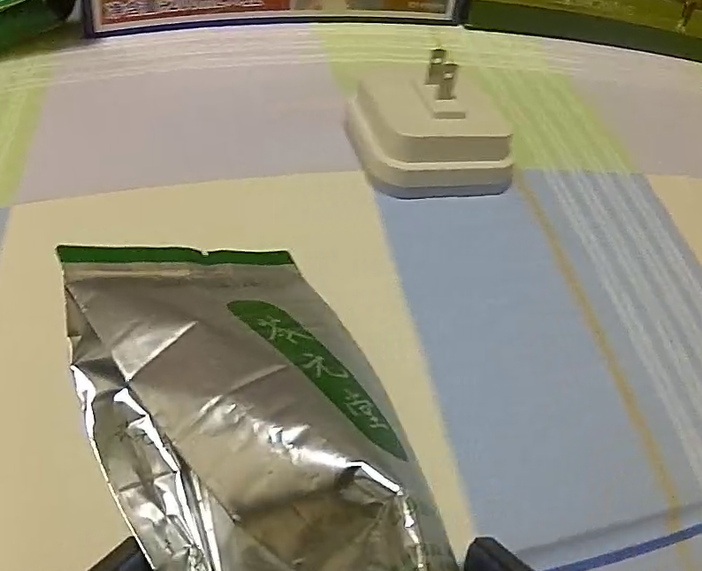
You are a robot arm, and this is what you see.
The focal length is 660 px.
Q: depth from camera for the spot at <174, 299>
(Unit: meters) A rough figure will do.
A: 0.16
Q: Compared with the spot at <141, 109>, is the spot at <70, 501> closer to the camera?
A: yes
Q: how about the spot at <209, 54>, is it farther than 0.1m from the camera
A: yes
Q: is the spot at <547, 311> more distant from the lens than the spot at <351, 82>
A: no
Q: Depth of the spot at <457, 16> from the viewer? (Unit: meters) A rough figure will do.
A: 0.39
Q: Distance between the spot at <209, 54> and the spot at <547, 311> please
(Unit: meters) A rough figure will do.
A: 0.22
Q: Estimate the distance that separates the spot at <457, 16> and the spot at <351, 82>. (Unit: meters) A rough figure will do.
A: 0.12
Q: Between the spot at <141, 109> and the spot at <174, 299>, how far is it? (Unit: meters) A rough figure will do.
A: 0.17
